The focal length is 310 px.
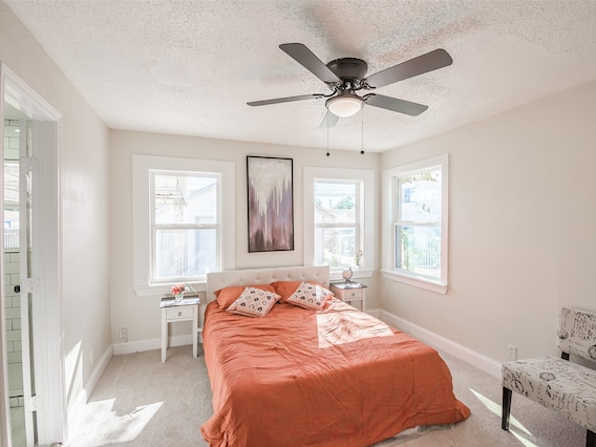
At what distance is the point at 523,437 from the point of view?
6.95 feet

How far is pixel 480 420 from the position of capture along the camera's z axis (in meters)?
2.30

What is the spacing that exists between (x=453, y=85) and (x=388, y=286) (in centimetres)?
298

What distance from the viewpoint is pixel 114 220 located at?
3.54 metres

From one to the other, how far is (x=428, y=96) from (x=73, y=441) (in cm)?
367

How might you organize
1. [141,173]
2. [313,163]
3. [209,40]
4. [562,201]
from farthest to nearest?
[313,163] → [141,173] → [562,201] → [209,40]

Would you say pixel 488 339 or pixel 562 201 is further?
pixel 488 339

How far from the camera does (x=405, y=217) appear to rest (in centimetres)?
436

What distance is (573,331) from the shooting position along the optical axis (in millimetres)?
2282

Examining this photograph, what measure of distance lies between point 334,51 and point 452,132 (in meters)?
2.21

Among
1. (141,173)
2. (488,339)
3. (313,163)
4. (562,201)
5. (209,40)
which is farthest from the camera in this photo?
(313,163)

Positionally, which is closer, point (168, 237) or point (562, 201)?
point (562, 201)

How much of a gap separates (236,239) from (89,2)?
281cm

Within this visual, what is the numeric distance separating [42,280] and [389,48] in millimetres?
2608

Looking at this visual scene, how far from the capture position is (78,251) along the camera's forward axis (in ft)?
8.15

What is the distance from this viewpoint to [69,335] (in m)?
2.27

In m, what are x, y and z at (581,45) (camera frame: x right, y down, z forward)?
(1.67, -1.05, 1.79)

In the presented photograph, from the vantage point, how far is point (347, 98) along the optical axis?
181cm

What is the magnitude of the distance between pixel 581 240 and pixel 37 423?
4.07 m

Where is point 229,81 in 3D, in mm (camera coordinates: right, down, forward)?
(-506, -1050, 2284)

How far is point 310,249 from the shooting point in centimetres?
434

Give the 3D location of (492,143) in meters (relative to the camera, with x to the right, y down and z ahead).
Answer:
(1.92, -0.79, 3.02)

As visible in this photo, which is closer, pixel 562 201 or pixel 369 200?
pixel 562 201
